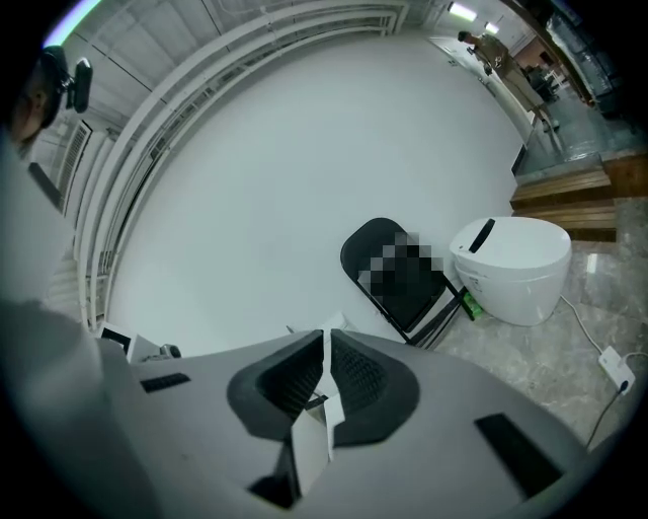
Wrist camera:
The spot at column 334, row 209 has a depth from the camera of 940 millimeters.
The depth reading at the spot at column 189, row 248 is 998 millimeters.
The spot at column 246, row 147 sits 929 millimeters from the camera.
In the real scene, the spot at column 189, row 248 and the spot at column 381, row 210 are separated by 1462 millimeters, point to point.
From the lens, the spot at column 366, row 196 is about 928 millimeters away.
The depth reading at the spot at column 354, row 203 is 933 millimeters.
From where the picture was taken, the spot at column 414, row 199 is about 918 millimeters away.
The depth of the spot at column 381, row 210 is 931 millimeters.
